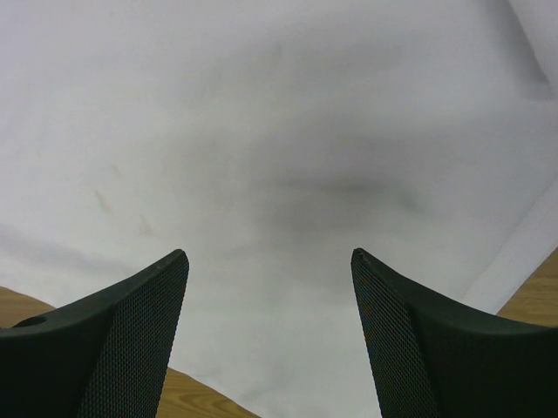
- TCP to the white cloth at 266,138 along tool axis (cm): 6.3
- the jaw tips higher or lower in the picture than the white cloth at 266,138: lower
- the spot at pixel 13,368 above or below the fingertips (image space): below
